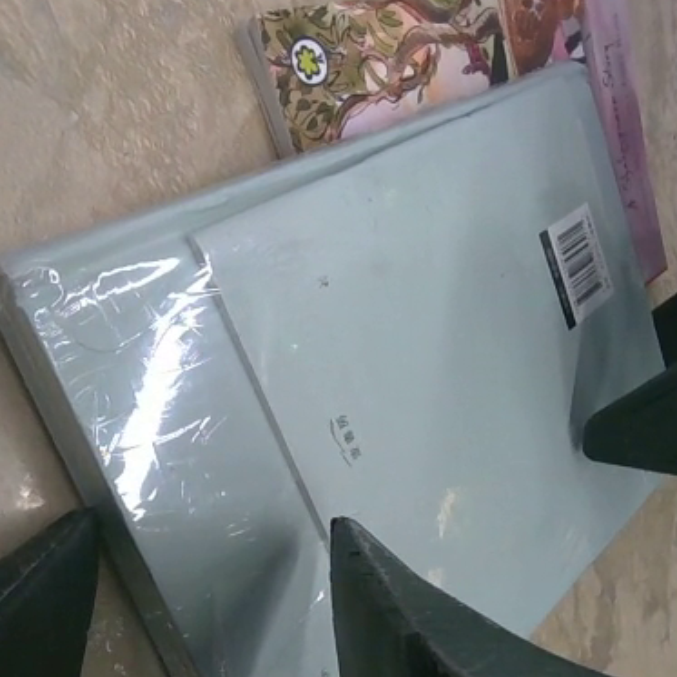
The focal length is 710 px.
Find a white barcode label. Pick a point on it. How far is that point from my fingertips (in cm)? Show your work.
Where the fingertips would meet: at (212, 531), depth: about 14.8 cm
White barcode label: at (572, 245), depth: about 22.5 cm
Ahead = object depth - fingertip depth = 22.5 - 14.8 = 7.7 cm
Right of the fingertips: about 11.1 cm
Down from the fingertips: about -7.8 cm
Distance = sqrt(ahead^2 + right^2 + down^2) = sqrt(7.7^2 + 11.1^2 + (-7.8)^2) = 15.6 cm
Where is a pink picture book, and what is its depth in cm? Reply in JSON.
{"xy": [342, 71], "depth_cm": 19.3}
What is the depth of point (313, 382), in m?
0.160
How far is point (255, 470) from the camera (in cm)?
15.1
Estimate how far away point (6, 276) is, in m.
0.127
